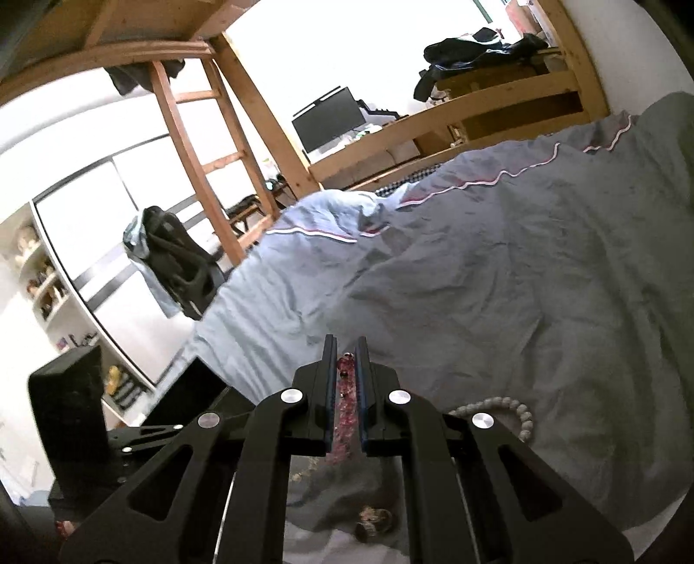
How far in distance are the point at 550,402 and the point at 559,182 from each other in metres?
0.307

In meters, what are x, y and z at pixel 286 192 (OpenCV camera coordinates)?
(-0.505, -0.736, 2.119)

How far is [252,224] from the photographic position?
240.9 cm

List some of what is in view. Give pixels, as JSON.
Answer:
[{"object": "pink bead bracelet", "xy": [346, 404]}]

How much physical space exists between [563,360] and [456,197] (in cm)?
33.7

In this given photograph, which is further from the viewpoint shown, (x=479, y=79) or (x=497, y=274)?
(x=479, y=79)

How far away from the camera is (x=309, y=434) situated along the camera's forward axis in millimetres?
65

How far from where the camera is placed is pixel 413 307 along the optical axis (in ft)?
0.950

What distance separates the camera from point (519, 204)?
12.47 inches

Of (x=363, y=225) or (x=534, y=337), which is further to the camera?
(x=363, y=225)

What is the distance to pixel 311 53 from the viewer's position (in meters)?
1.541

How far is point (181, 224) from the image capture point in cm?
123.8

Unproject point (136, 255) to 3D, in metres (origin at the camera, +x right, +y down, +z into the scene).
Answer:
(-1.162, -0.140, 1.141)

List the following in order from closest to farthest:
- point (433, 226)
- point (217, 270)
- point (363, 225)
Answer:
point (433, 226)
point (363, 225)
point (217, 270)

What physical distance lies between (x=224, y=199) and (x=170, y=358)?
1681mm

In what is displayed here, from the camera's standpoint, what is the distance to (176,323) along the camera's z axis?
1925mm

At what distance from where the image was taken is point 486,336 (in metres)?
0.213

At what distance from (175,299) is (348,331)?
1.450 meters
